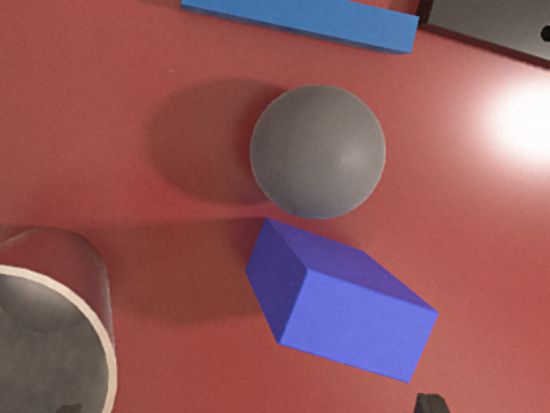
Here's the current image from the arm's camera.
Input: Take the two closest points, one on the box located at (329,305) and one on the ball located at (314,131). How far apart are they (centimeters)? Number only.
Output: 1.1
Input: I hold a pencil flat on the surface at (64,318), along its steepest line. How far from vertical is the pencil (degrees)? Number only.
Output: 90
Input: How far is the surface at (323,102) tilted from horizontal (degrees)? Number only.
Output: 51
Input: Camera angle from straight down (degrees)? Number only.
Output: 17
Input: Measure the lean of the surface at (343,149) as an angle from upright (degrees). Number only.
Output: 80
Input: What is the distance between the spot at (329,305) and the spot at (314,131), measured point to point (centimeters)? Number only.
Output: 7.4
